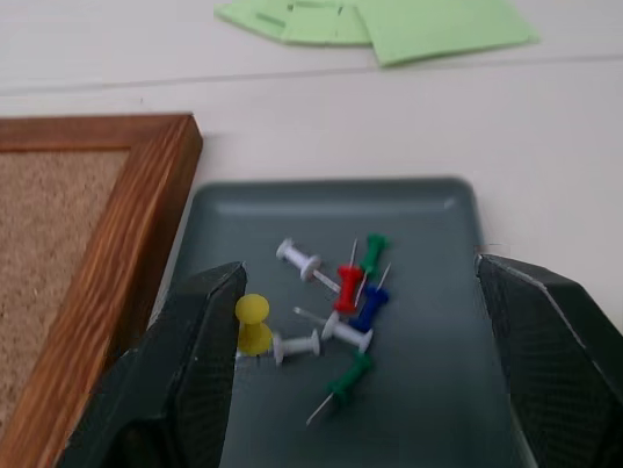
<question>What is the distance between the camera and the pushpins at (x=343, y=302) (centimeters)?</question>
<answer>14.2</answer>
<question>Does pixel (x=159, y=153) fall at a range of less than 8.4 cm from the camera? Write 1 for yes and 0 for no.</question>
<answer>0</answer>
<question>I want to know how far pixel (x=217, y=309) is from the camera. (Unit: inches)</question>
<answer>3.1</answer>
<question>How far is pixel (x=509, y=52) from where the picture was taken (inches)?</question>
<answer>8.8</answer>
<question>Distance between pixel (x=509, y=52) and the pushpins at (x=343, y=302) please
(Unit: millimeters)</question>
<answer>163</answer>
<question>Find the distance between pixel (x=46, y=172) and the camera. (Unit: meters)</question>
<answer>0.168</answer>
